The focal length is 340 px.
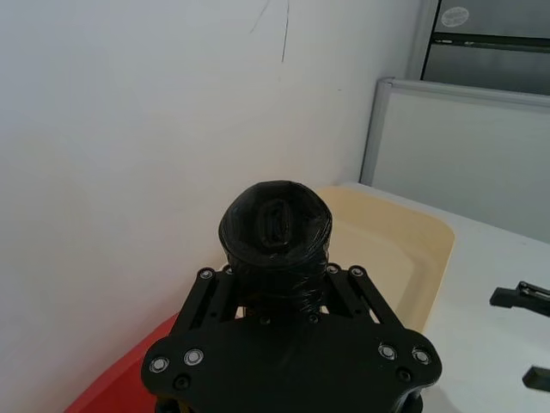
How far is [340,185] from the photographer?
2.823 ft

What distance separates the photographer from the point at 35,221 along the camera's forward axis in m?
0.273

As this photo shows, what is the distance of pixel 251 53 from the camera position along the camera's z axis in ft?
1.388

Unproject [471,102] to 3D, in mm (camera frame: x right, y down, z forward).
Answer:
(453, -241, 771)

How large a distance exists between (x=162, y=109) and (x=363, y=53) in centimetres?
52.5

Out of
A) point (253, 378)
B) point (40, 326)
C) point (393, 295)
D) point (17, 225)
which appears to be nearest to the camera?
point (253, 378)

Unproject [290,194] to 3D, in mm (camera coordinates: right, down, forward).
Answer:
(6, -5, 130)

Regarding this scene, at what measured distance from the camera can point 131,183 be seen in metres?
0.339

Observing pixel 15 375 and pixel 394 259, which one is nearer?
pixel 15 375

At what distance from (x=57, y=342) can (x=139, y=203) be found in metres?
0.154

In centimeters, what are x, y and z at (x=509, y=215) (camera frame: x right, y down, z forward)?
(58.2, 2.0, 82.9)

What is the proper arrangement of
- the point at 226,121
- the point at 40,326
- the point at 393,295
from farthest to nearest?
the point at 393,295 → the point at 226,121 → the point at 40,326

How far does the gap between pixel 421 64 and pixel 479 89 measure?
0.317m

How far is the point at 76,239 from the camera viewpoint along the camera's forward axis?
308mm

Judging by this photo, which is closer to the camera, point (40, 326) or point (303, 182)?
point (40, 326)

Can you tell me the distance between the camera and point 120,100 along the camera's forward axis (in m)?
0.302

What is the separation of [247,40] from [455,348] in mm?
488

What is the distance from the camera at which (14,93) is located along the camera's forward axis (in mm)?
234

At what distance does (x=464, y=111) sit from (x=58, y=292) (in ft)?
2.804

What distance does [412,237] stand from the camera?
625 millimetres

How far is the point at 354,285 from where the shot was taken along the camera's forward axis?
0.503ft

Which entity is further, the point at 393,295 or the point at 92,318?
the point at 393,295

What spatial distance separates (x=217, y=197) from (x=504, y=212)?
29.41 inches
